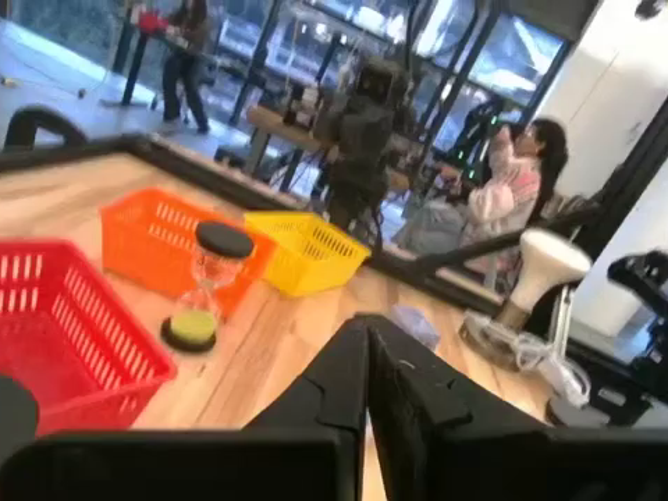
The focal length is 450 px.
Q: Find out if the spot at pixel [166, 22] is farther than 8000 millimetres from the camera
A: No.
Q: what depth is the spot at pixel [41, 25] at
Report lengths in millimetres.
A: 4136 millimetres.
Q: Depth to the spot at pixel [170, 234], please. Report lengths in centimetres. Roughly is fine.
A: 49 centimetres.
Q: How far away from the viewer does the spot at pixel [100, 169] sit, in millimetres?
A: 620 millimetres.
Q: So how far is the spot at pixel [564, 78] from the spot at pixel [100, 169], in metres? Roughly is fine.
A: 3.92 metres.
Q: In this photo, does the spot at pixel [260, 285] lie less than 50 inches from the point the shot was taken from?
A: Yes.
